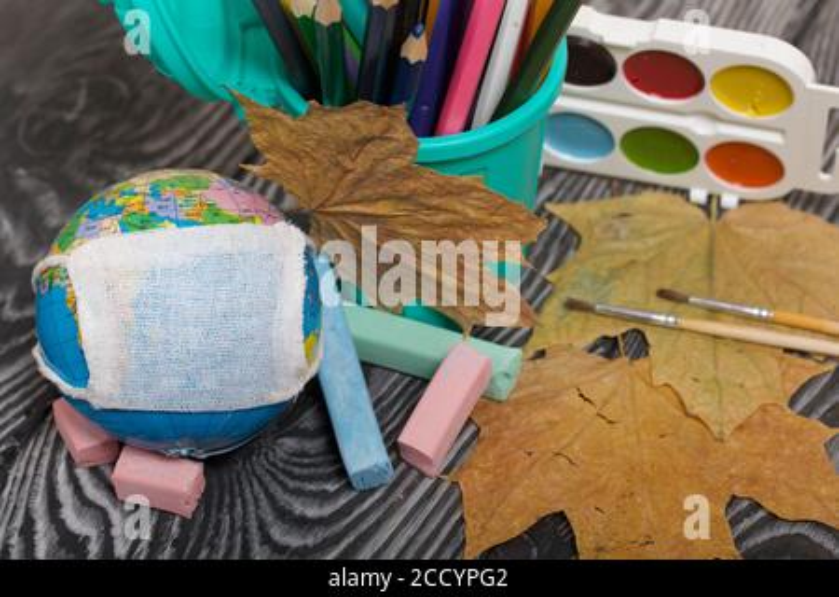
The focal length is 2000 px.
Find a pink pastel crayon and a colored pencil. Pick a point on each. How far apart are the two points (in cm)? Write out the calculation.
Pink pastel crayon: pixel (444, 409), depth ≈ 54.0 cm
Colored pencil: pixel (411, 68), depth ≈ 51.1 cm
Offset across the image ≈ 8.9 cm
Depth offset = 54.0 - 51.1 = 2.9 cm
Distance = sqrt(offset across the image^2 + depth offset^2) = sqrt(8.9^2 + 2.9^2) = 9.4 cm
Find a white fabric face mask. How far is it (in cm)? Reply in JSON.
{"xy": [191, 319], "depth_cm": 49.9}
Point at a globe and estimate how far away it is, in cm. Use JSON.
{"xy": [137, 219], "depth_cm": 50.7}
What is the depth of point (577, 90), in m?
0.604
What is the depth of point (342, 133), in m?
0.499
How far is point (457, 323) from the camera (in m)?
0.566
